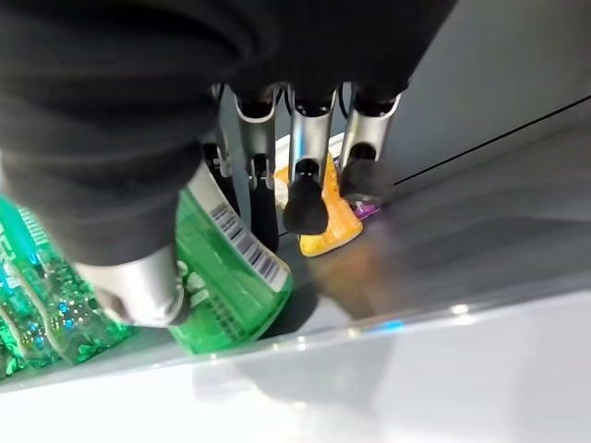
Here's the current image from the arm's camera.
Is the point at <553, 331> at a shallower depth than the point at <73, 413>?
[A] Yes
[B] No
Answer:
A
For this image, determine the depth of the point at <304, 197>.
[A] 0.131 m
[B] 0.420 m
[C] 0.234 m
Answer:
A
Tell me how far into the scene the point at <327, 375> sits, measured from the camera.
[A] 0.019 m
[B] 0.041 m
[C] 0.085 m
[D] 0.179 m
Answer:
C
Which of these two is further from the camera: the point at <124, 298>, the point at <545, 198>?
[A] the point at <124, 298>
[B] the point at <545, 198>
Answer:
B
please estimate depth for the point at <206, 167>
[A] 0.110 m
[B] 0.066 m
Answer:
A
